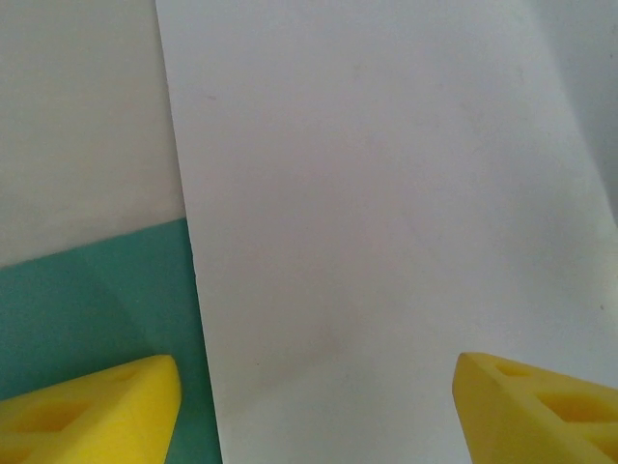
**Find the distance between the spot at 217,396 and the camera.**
9.9 centimetres or so.

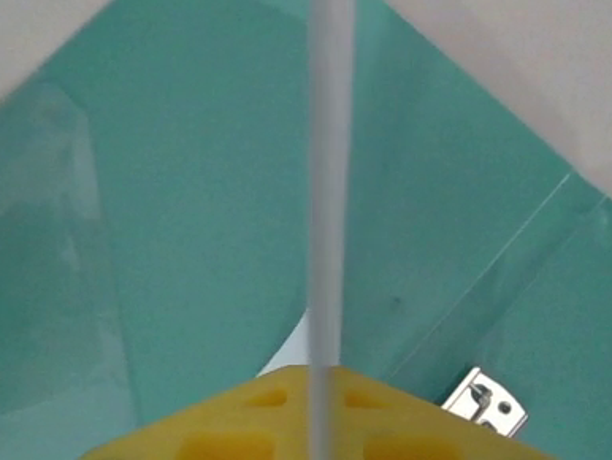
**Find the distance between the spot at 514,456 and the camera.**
6.8 centimetres or so.

